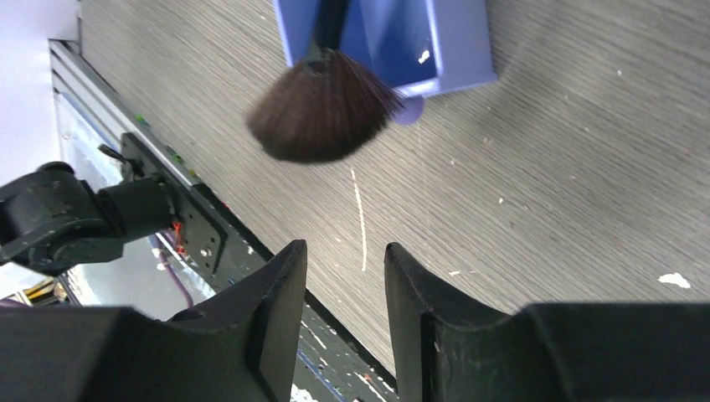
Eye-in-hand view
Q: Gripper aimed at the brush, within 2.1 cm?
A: no
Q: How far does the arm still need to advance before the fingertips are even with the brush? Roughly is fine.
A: About 4 cm along the axis.
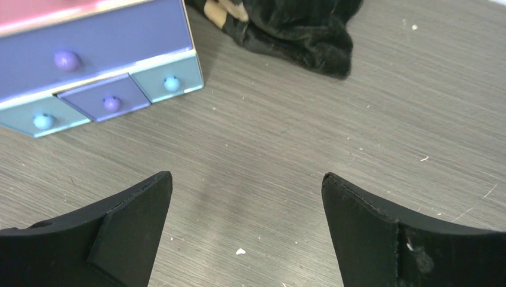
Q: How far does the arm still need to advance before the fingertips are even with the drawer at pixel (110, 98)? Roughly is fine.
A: About 15 cm along the axis.
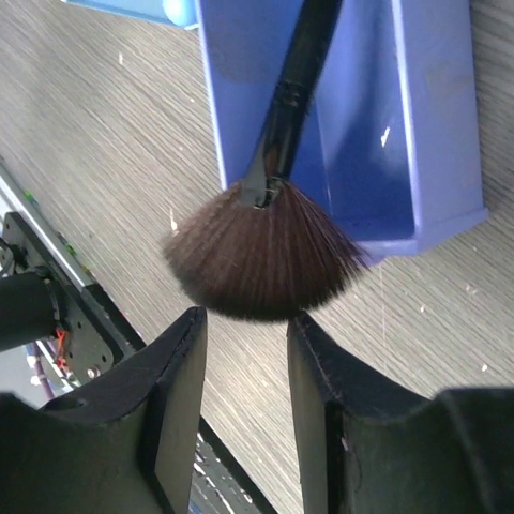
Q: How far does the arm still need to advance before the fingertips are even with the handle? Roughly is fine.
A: About 6 cm along the axis.
